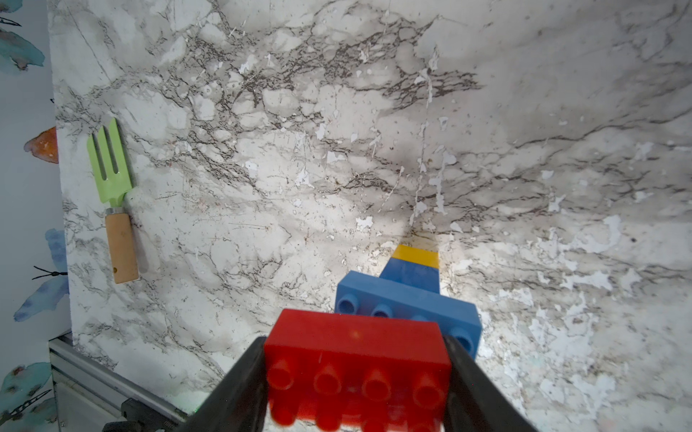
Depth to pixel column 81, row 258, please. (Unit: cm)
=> 36.5 cm.
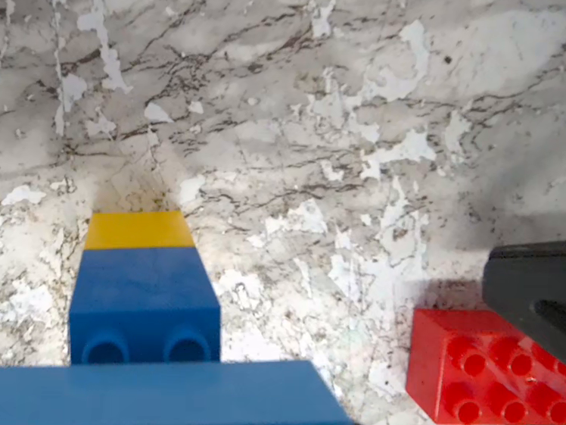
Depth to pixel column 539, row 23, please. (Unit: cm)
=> 20.5 cm.
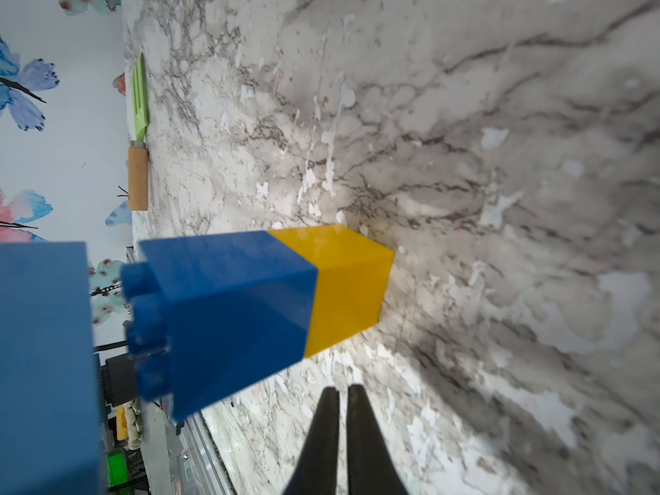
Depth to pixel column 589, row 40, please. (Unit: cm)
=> 6.2 cm.
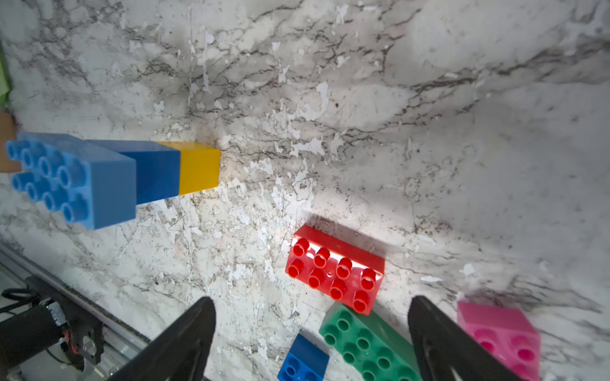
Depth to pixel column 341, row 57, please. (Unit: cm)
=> 13.9 cm.
